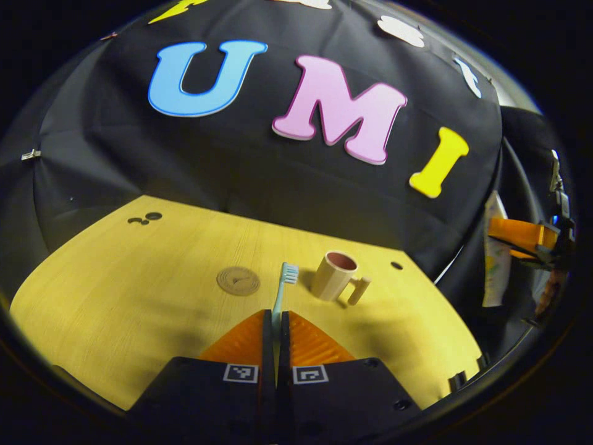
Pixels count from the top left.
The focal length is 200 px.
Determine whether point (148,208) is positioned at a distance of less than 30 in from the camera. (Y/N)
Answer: Y
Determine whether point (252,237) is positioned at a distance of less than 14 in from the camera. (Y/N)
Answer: N
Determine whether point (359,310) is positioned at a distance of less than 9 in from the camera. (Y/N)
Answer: N
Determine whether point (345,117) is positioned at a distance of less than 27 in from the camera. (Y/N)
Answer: Y
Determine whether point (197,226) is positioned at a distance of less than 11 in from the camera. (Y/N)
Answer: N
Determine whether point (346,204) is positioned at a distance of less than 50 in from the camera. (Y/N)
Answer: Y
